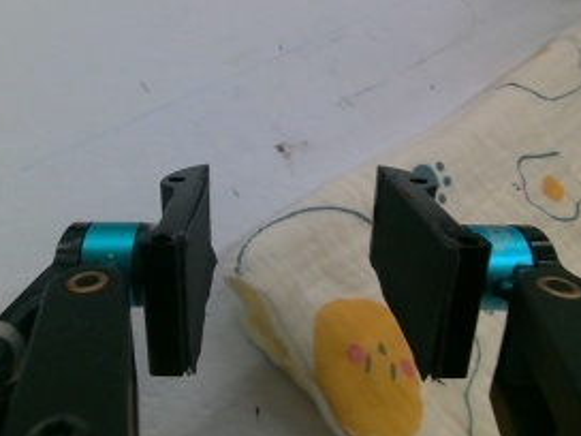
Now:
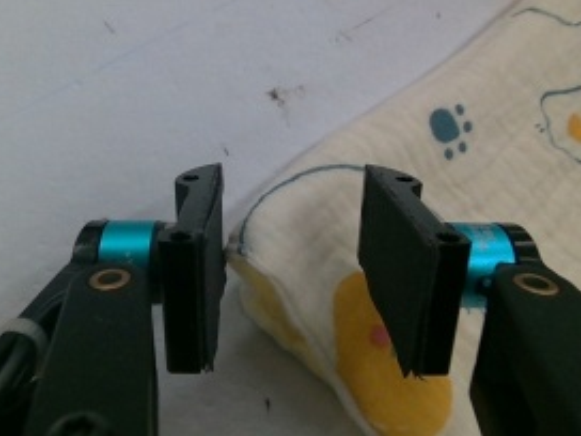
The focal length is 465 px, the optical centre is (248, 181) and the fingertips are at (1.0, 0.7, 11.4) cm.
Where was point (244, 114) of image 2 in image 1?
[254, 163]
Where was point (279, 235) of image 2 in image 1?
[272, 260]
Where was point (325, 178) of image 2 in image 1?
[318, 217]
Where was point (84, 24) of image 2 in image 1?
[124, 83]
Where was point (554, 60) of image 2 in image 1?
[530, 129]
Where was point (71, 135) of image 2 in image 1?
[106, 172]
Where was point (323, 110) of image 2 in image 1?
[323, 163]
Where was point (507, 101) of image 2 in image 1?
[485, 161]
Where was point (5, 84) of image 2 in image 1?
[56, 128]
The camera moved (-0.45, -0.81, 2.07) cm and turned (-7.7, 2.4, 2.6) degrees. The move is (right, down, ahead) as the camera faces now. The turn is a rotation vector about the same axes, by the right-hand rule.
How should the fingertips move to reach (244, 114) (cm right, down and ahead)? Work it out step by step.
In image 1: (254, 163)
Lens distortion: small
Without the rotation = (254, 163) rotated by (7.7, -2.4, -2.6) degrees = (232, 100)
Shift in y = 100 - 114 = -14 px
Pixels from centre = 100 - 181 = -81 px
Depth = (focal length * move down - pixels from centre * move ahead) / shift = (465 * (-0.81) - (-81) * 2.07) / (-14) = (-376.65 - (-167.67)) / (-14) = -208.98 / (-14) = 14.9 cm
Right of the camera = (x - centre x) * depth / focal length = (244 - 248) * 14.9 / 465 = -0.1 cm
Down from the camera = (y - centre y) * depth / focal length = (114 - 181) * 14.9 / 465 = -2.1 cm
Offset = (right, down, depth) - fingertips = (-0.1, -2.1, 14.9) - (1.0, 0.7, 11.4) = (-1.1, -2.8, 3.5) cm
Would closing now pinch that exact spot? no
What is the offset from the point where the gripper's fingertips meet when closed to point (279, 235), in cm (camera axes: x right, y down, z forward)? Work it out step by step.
In image 1: (272, 260)
Lens distortion: small
Without the rotation = (272, 260) rotated by (7.7, -2.4, -2.6) degrees = (254, 196)
Shift in y = 196 - 235 = -39 px
Pixels from centre = 196 - 181 = 15 px
Depth = (focal length * move down - pixels from centre * move ahead) / shift = (465 * (-0.81) - 15 * 2.07) / (-39) = (-376.65 - 31.05) / (-39) = -407.7 / (-39) = 10.5 cm
Right of the camera = (x - centre x) * depth / focal length = (279 - 248) * 10.5 / 465 = 0.7 cm
Down from the camera = (y - centre y) * depth / focal length = (235 - 181) * 10.5 / 465 = 1.2 cm
Offset = (right, down, depth) - fingertips = (0.7, 1.2, 10.5) - (1.0, 0.7, 11.4) = (-0.3, 0.5, -0.9) cm
Would closing now pinch that exact spot? yes
